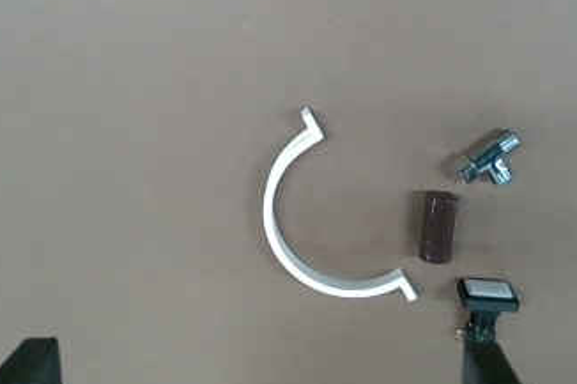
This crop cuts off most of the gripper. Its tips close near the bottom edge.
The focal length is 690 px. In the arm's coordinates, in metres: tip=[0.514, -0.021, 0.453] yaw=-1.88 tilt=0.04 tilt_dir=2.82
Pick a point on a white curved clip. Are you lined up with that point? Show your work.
White curved clip: pixel (308, 138)
Going straight down, the gripper lands at: (294, 122)
Offset right in the image: about 0.013 m
Offset up in the image: about -0.012 m
Image right, in the arm's axes = (cos(yaw), sin(yaw)) = (cos(-1.88), sin(-1.88)) = (-0.304, -0.953)
Image up, in the arm's axes = (-sin(yaw), cos(yaw)) = (0.953, -0.304)
Move = offset right * image right + offset up * image up = 0.013 * (-0.304, -0.953) + (-0.012) * (0.953, -0.304) = (-0.015, -0.009) m
Goal = tip + move = (0.514, -0.021) + (-0.015, -0.009) = (0.499, -0.030) m
Distance to move = sqrt((-0.015)^2 + (-0.009)^2) = 0.017 m
Lined up (within 0.02 m)? 0.017 < 0.02, so yes
